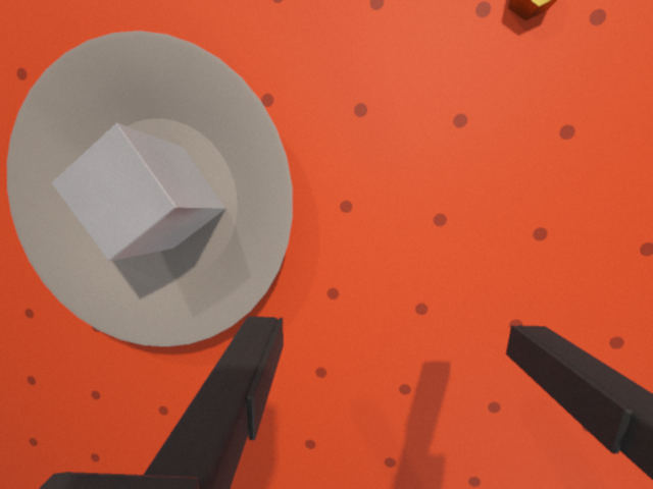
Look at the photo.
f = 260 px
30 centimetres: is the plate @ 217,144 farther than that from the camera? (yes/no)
No.
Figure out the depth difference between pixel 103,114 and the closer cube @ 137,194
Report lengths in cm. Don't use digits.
Four centimetres.
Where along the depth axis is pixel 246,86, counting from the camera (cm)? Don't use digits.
Thirteen centimetres.
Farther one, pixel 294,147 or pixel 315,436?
Pixel 315,436.
